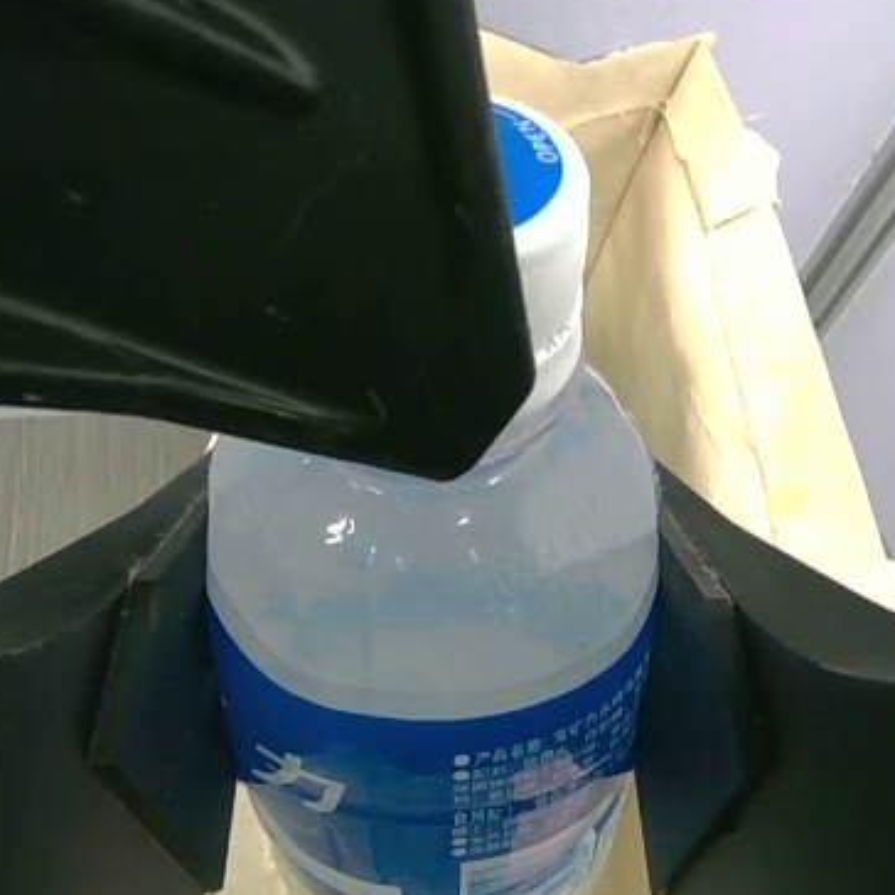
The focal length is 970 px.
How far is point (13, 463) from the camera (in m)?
0.539
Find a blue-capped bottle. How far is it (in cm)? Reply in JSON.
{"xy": [436, 645], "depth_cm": 9.3}
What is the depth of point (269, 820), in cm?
11.8
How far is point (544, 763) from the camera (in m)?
0.099
